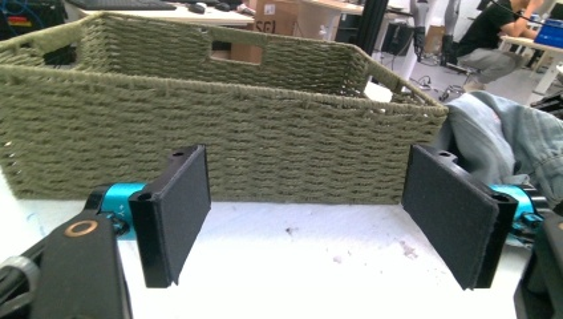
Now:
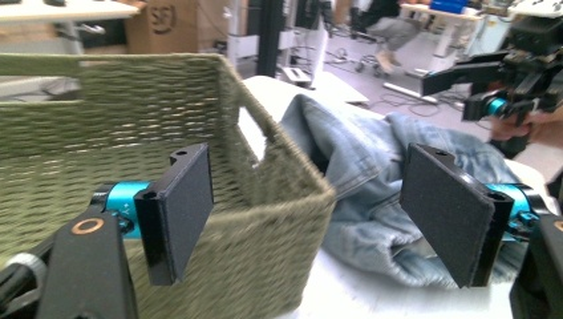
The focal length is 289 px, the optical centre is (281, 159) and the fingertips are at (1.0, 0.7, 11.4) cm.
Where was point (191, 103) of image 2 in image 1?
[325, 78]
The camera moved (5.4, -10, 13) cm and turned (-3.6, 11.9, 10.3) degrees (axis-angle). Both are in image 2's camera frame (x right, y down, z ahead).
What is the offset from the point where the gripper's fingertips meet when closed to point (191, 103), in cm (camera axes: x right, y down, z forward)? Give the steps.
Same point in image 1: (325, 78)
Lens distortion: small
Corrected for the turn = (325, 78) rotated by (3.6, -11.9, -10.3) degrees = (248, 57)
Parallax in x = 248 - 191 = 57 px
Pixels from centre = 248 - 281 = -33 px
Depth = (focal length · move right - pixels from centre · move ahead) / parallax = (289 · 5.4 - (-33) · 13) / 57 = (1560.6 - (-429)) / 57 = 1989.6 / 57 = 34.9 cm
Right of the camera = (x - centre x) · depth / focal length = (191 - 281) · 34.9 / 289 = -10.9 cm
Down from the camera = (y - centre y) · depth / focal length = (103 - 159) · 34.9 / 289 = -6.8 cm
From the fingertips = (right, down, depth) - fingertips = (-10.9, -6.8, 34.9) - (1.0, 0.7, 11.4) = (-11.9, -7.5, 23.5) cm
Between the fingers? no
